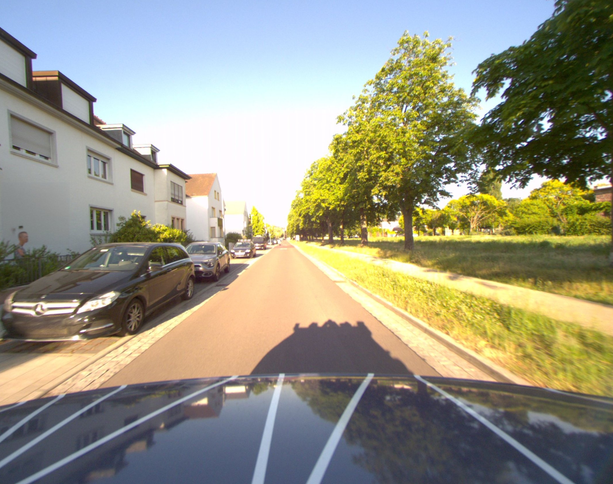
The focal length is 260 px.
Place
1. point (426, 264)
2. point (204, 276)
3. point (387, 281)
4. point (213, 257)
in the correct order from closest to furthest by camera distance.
point (387, 281), point (204, 276), point (213, 257), point (426, 264)

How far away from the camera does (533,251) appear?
14.5 metres

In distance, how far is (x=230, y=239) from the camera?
36699 millimetres

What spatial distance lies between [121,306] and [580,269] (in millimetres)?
11387

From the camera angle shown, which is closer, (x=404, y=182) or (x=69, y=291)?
(x=69, y=291)

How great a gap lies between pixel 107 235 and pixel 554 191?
60805 mm

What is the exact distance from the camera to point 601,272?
24.3 feet

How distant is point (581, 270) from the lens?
7.76 m

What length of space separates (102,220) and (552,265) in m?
20.0

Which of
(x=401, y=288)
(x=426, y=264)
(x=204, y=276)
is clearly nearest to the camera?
(x=401, y=288)

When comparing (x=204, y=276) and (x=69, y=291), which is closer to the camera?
(x=69, y=291)

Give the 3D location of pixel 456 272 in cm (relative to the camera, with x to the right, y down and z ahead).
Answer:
(528, 110, 1002)

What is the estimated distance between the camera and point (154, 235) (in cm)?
1355

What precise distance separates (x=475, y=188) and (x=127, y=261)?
54.6ft

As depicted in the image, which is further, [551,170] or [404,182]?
[404,182]

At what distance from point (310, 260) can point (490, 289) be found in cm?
1193

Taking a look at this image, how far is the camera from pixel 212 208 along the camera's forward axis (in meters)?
35.7

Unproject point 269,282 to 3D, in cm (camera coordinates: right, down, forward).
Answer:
(-150, 156, 992)

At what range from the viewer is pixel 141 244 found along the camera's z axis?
515 inches

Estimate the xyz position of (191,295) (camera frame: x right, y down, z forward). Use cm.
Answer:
(-328, 152, 710)

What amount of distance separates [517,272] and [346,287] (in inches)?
192

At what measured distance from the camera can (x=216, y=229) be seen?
34954 mm

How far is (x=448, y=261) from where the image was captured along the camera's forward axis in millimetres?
11191
